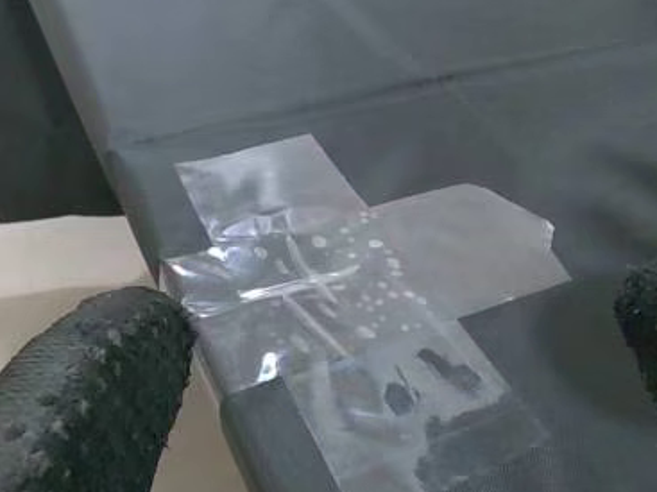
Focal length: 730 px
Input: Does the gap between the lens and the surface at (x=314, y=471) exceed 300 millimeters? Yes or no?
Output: No.
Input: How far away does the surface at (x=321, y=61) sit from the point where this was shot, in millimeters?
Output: 325
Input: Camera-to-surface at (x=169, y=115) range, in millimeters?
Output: 295
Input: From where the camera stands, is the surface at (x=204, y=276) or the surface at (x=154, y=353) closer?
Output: surface at (x=154, y=353)
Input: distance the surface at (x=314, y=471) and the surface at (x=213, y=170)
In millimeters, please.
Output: 128
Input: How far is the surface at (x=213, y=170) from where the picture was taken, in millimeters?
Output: 269
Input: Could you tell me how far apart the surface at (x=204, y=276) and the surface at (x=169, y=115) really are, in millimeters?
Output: 94
